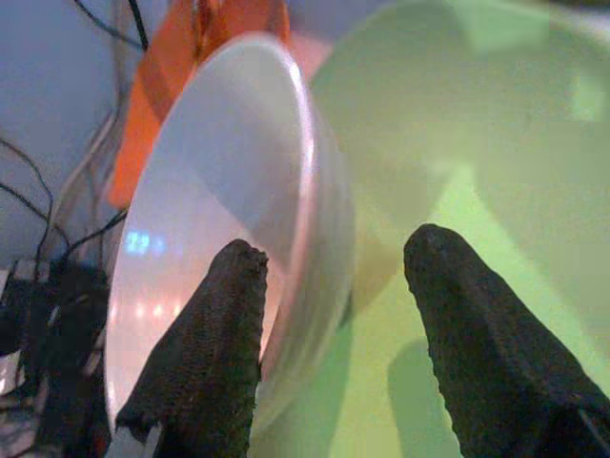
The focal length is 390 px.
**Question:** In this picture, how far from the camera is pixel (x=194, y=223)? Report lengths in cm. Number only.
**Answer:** 20.3

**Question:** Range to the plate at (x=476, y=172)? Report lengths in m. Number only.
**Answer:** 0.138

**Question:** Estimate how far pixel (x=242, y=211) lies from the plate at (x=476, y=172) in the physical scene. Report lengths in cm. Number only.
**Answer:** 11.3

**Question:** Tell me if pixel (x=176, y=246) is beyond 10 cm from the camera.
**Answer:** yes

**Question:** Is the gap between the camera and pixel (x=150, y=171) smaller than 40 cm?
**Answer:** yes

